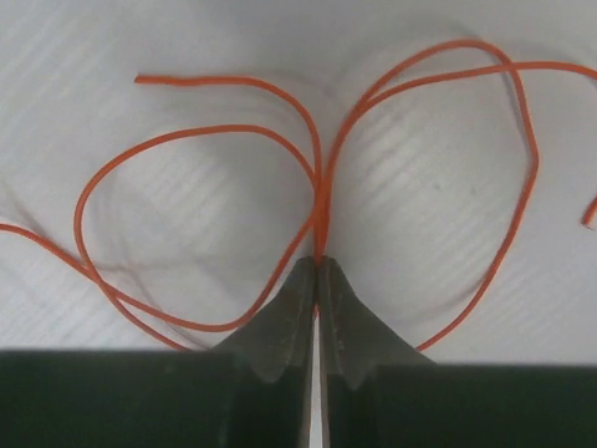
1. How far off is the spot at 358,154 from whoever took this picture?
A) 2.7 inches B) 5.4 inches C) 22.7 inches D) 11.1 inches
B) 5.4 inches
2. what is distance of the spot at 386,265 to the camera
A) 0.9 inches B) 3.1 inches C) 6.0 inches D) 1.7 inches
C) 6.0 inches
3. From this vantage point, how far off is the spot at 224,334?
A) 12.4 inches B) 3.1 inches C) 6.3 inches
C) 6.3 inches
4. What is the depth value of the spot at 435,136?
A) 2.5 inches B) 1.2 inches C) 5.4 inches D) 0.6 inches
C) 5.4 inches
5. From the spot at 224,334, how far is the spot at 386,265?
A) 2.2 inches B) 1.5 inches
A) 2.2 inches
